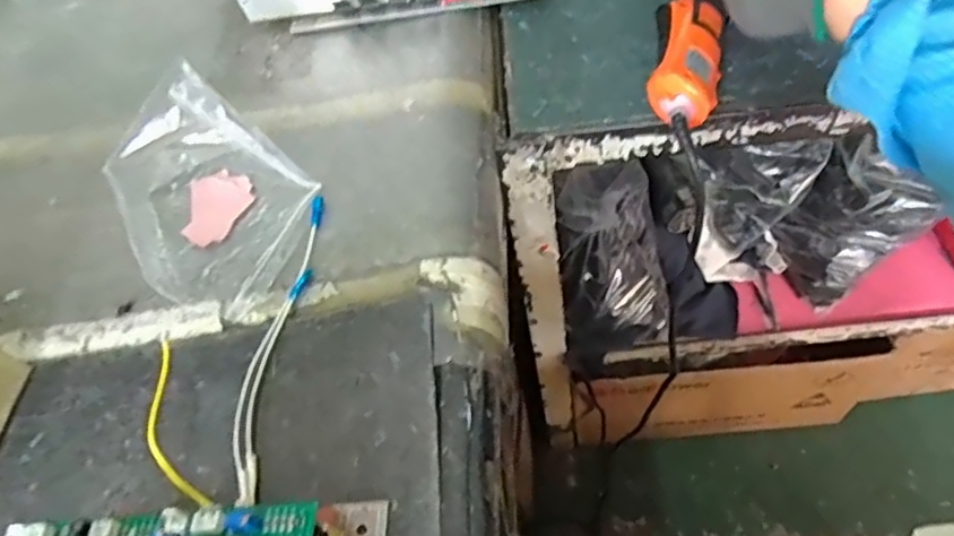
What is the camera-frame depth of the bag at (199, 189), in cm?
43.8
